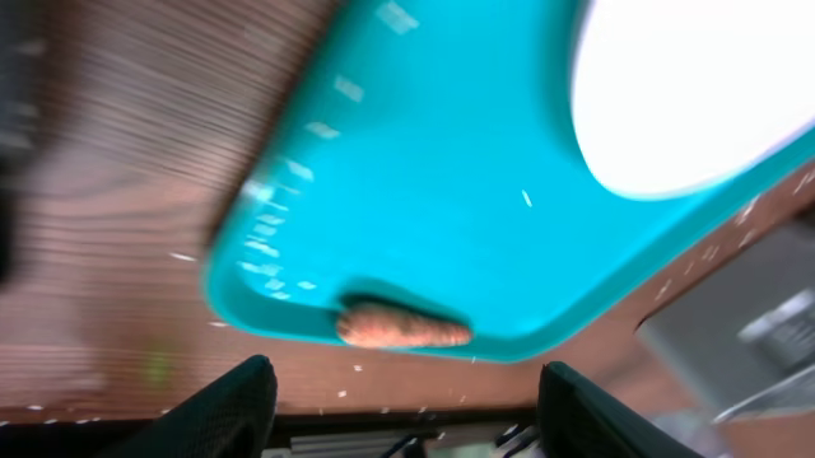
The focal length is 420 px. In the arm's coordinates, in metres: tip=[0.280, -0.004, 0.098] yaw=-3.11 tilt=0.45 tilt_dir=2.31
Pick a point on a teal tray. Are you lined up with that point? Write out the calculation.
Teal tray: pixel (423, 201)
Spot straight below the gripper: (328, 134)
Gap right in the image ≈ 0.042 m
Gap up in the image ≈ -0.047 m
Image right, in the arm's axes = (cos(yaw), sin(yaw)) = (cos(-3.11), sin(-3.11)) = (-1.000, -0.032)
Image up, in the arm's axes = (-sin(yaw), cos(yaw)) = (0.032, -1.000)
Move = gap right · image right + gap up · image up = 0.042 · (-1.000, -0.032) + (-0.047) · (0.032, -1.000) = (-0.044, 0.046) m
Goal = tip + move = (0.280, -0.004) + (-0.044, 0.046) = (0.236, 0.042) m
Length of the move = √((-0.044)² + 0.046²) = 0.064 m
Lined up (within 0.02 m)? 0.064 ≥ 0.02, so no
